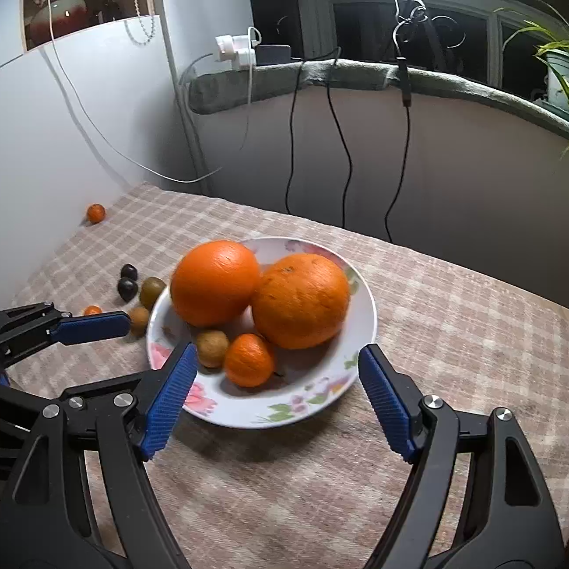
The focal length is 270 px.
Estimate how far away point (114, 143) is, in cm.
42.5
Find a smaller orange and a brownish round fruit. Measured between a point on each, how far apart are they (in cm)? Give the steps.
Smaller orange: at (248, 364), depth ≈ 16.6 cm
Brownish round fruit: at (212, 342), depth ≈ 18.9 cm
Offset across the image ≈ 3.0 cm
Depth offset = 18.9 - 16.6 = 2.3 cm
Straight-line distance = sqrt(offset across the image^2 + depth offset^2) = sqrt(3.0^2 + 2.3^2) = 3.8 cm
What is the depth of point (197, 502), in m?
0.126
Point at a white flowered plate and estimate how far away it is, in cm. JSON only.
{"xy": [311, 378], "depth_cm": 17.3}
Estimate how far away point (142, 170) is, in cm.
51.0
